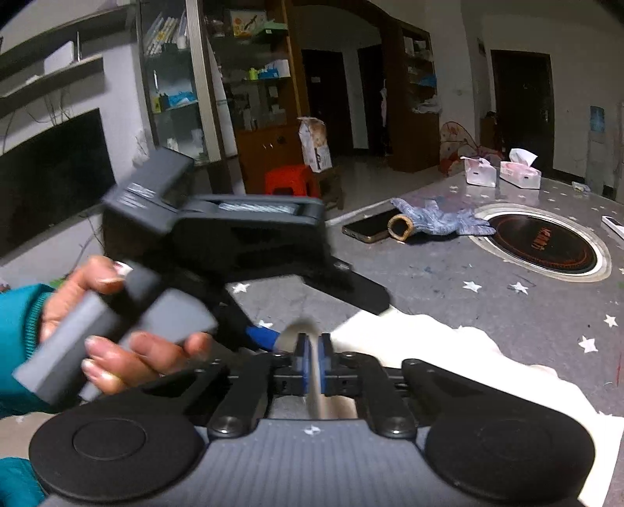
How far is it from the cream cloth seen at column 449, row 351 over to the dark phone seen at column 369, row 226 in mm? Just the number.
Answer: 288
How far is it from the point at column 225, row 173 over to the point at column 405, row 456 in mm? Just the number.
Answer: 1937
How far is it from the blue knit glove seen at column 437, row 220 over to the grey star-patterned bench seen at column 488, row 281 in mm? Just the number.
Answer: 167
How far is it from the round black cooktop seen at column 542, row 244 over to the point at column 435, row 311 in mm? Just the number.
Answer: 299
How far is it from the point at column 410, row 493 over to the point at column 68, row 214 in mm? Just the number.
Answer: 2107
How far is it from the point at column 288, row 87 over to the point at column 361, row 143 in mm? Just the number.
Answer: 2798
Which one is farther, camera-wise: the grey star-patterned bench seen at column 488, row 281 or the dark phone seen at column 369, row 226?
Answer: dark phone
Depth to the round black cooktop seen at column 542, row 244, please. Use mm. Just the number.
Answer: 384
